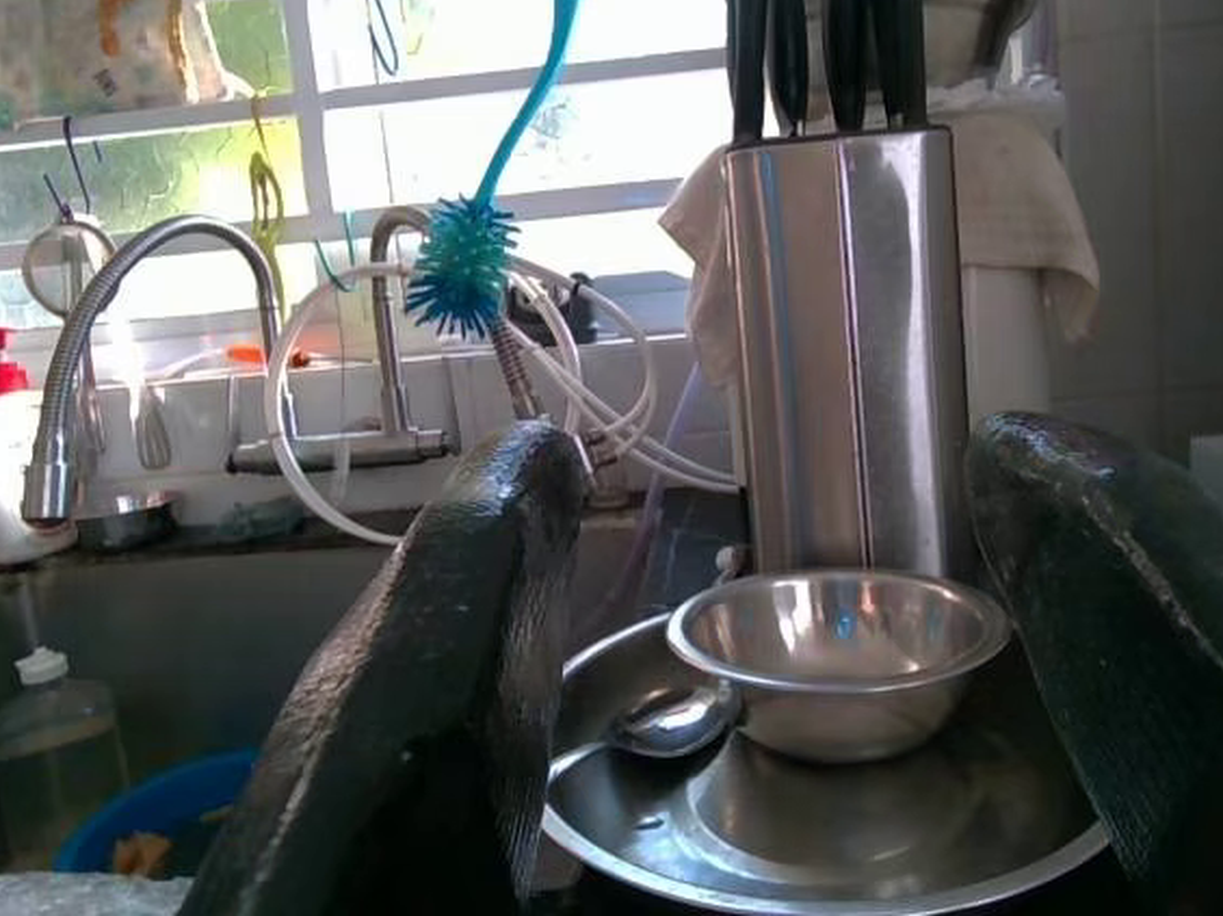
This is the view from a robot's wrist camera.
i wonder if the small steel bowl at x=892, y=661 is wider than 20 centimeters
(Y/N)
N
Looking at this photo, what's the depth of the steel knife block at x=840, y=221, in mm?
Looks like 387 millimeters.
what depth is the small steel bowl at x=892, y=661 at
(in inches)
Depth: 12.7 inches.
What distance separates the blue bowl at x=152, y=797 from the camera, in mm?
It's 653 millimeters away.
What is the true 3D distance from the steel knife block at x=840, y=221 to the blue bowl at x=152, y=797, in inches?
I'd say 26.2 inches.
